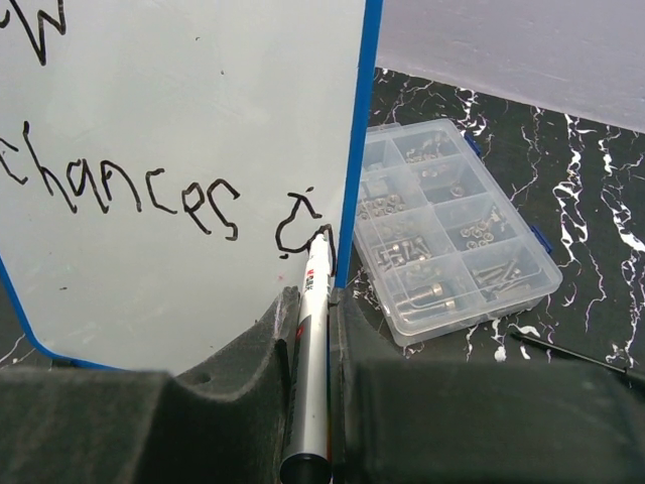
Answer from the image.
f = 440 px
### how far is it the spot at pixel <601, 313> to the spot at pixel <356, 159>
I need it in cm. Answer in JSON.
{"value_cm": 29.5}

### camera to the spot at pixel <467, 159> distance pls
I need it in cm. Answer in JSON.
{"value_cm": 39.2}

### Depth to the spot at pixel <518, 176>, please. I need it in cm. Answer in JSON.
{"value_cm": 44.4}

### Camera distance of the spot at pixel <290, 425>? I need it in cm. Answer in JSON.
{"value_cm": 8.5}

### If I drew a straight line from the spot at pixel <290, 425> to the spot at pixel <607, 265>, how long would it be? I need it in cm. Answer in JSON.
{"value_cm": 39.3}

